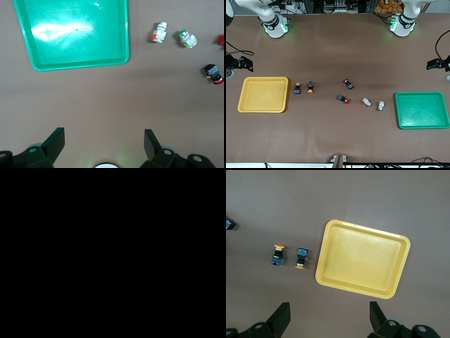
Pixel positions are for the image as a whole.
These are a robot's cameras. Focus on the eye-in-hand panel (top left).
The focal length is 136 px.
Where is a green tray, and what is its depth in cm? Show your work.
Location: (77, 31)
Endpoints: (23, 36), (128, 32)
Apparent span = sqrt((128 - 23)^2 + (36 - 32)^2) = 105 px
Physical span ≈ 34.0 cm
Depth = focal length * physical span / apparent span = 136 * 34.0 / 105 = 44.0 cm
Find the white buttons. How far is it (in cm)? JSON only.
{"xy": [159, 33], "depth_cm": 43.6}
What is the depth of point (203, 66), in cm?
51.8
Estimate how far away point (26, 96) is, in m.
0.53
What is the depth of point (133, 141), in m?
0.63
